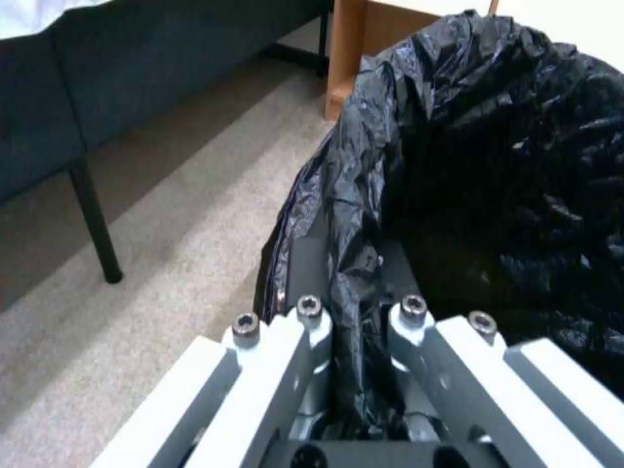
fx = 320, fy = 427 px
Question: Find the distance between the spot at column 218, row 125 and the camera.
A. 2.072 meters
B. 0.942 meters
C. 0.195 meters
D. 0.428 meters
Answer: B.

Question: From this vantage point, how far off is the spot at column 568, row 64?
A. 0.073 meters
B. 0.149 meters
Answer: B.

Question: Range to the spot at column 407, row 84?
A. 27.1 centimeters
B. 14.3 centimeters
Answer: B.

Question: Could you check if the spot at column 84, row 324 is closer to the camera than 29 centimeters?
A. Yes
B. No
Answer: B.

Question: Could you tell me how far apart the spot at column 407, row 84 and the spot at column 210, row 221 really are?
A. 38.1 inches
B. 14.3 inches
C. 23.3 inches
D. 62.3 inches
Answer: C.

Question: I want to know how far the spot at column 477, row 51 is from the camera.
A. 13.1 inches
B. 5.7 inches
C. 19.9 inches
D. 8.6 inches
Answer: B.

